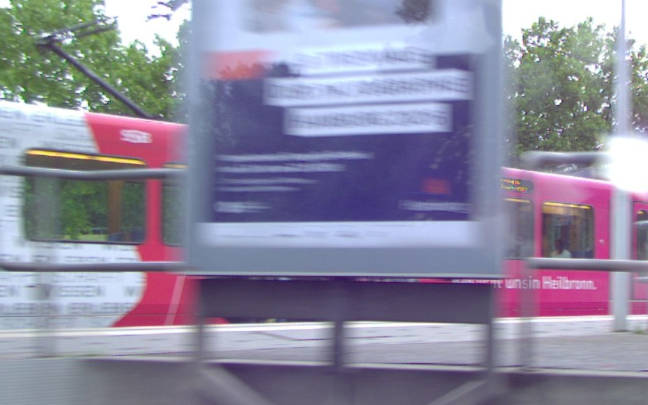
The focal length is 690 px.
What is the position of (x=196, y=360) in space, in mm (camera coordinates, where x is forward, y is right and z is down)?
(3008, -555, 668)

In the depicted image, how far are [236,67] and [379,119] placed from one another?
0.65 metres

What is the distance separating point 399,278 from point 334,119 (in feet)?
2.25

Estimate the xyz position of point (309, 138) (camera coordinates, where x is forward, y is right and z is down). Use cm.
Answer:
(290, -6, -25)

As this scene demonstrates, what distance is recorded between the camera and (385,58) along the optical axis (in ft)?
9.32

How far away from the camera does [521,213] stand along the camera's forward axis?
2656mm

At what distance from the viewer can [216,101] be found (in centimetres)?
299

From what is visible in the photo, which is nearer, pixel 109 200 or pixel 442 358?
pixel 442 358

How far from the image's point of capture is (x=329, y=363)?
9.38 ft

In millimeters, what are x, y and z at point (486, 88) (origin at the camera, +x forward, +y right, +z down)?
(2695, 638, -427)

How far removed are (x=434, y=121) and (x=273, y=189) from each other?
0.72 m

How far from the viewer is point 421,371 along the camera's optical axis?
285 centimetres

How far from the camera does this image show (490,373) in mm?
2674

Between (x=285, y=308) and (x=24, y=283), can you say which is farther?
(x=24, y=283)

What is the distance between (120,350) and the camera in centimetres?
344

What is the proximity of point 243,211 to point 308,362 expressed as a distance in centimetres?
70

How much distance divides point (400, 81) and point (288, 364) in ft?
4.16

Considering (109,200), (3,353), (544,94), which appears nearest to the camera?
(544,94)

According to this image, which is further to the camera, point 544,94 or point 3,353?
point 3,353

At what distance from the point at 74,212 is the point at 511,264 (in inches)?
289

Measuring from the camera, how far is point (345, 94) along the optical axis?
2861mm

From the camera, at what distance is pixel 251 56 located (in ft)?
9.84

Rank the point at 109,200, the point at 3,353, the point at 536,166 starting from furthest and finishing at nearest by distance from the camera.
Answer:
the point at 109,200 > the point at 3,353 > the point at 536,166
